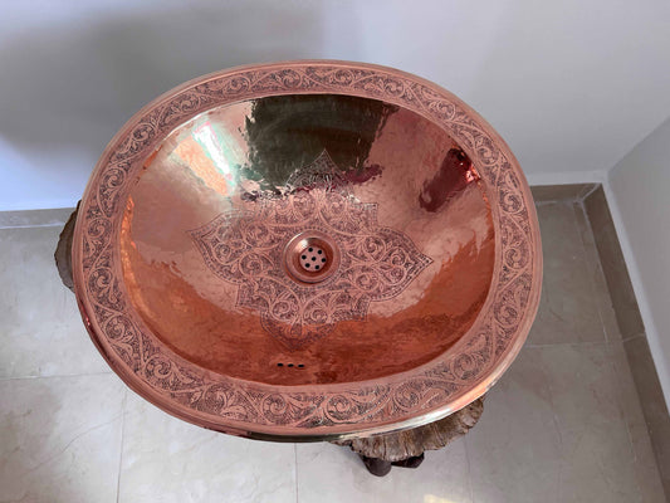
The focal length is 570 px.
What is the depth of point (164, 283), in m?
0.580
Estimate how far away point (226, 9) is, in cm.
69.2
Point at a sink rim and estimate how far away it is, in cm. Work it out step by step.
Position in the image: (397, 389)
Edge pixels: (73, 253), (541, 279)
Apparent size = √((541 - 73)² + (279 - 253)²) = 469 px
True size ≈ 44.0 cm
Depth = focal length × true size / apparent size = 570 × 44.0 / 469 = 53.5 cm
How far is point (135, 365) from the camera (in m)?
0.503
